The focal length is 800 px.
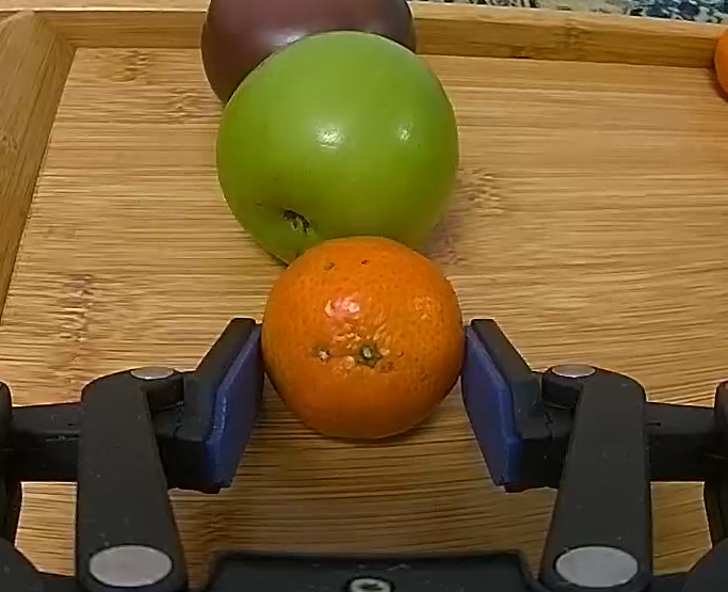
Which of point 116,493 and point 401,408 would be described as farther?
point 401,408

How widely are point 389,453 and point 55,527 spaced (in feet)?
0.234

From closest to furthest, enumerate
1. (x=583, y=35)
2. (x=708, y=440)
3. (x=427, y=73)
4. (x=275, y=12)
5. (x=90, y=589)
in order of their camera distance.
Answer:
(x=90, y=589)
(x=708, y=440)
(x=427, y=73)
(x=275, y=12)
(x=583, y=35)

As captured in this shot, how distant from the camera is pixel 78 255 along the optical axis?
0.648 feet

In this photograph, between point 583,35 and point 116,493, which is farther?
point 583,35

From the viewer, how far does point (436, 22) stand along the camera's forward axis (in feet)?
0.890

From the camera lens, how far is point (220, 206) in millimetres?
216

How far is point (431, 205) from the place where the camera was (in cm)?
17.8

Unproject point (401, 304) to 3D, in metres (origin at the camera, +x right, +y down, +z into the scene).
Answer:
(0.007, 0.002, 0.150)

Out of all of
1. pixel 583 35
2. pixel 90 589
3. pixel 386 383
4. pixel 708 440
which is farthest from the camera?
pixel 583 35

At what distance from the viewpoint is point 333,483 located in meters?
0.164

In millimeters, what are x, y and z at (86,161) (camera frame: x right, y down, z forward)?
(-81, -37, 221)

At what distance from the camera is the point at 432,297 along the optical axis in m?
0.153

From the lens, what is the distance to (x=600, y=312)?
0.204 m

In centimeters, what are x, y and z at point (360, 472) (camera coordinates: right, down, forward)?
(-0.1, 3.8, 16.7)

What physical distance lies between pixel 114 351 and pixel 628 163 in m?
0.169

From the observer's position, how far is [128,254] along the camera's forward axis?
0.199 metres

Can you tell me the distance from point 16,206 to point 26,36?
0.071 m

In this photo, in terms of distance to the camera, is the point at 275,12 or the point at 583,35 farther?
the point at 583,35

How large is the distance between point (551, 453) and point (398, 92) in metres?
0.095

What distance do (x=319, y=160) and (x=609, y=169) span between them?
0.120 meters

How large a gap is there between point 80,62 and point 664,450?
0.756ft

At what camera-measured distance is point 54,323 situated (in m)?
0.182
